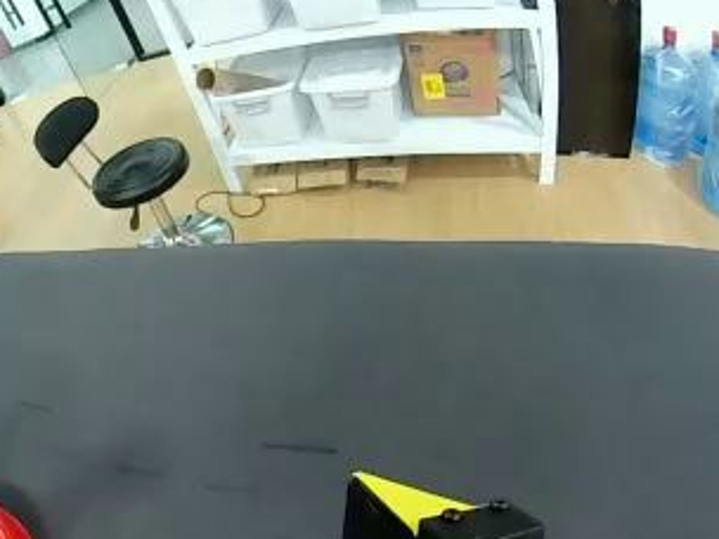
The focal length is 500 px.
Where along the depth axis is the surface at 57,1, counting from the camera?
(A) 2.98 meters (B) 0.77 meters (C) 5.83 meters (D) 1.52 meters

(A) 2.98 meters

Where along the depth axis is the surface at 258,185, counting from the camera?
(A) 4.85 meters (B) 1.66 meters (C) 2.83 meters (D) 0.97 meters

(B) 1.66 meters

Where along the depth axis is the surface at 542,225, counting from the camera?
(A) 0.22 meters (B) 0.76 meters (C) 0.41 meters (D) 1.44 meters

(D) 1.44 meters

